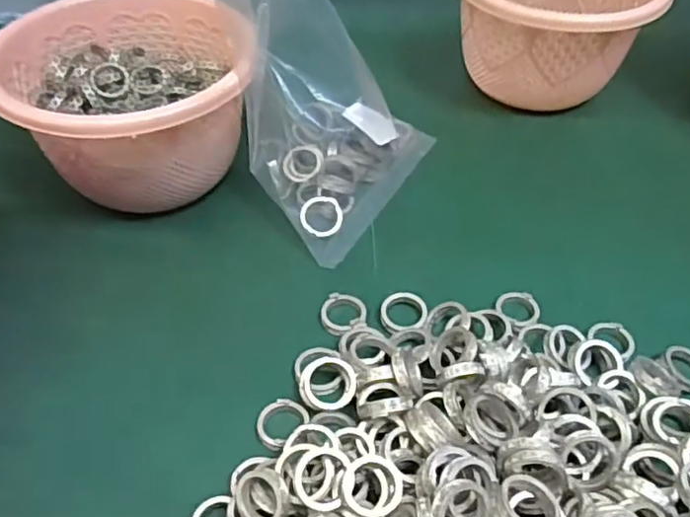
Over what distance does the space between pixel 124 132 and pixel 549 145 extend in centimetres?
28.5

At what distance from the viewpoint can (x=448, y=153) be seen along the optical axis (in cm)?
43.5

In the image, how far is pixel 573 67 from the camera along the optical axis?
423mm

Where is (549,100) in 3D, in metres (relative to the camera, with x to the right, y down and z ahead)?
(0.148, -0.114, 0.454)

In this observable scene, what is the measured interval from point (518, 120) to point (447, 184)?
3.81 inches

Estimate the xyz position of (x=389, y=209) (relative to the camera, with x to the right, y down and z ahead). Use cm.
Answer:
(2.8, -3.1, 39.8)

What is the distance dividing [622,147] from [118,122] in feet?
1.10

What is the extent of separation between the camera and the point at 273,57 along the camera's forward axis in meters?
0.35

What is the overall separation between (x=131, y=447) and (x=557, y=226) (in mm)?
275

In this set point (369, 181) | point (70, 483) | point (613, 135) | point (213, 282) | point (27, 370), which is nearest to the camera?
point (70, 483)

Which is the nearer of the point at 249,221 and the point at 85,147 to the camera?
the point at 85,147

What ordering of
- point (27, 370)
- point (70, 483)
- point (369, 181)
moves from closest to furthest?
point (70, 483), point (27, 370), point (369, 181)

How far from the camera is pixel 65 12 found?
0.40 metres

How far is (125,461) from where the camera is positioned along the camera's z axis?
28.2 centimetres

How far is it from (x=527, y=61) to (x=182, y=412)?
1.048ft

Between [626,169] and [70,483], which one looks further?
[626,169]

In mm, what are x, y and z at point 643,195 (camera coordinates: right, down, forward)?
(196, -41, 406)

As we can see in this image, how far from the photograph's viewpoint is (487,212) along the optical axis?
396mm

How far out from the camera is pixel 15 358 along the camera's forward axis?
31.6cm

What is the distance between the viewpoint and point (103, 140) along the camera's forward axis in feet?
1.10

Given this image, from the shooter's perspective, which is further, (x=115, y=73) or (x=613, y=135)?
(x=613, y=135)

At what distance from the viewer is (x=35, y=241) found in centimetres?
38.2

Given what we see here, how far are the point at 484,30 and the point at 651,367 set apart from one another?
0.26 metres
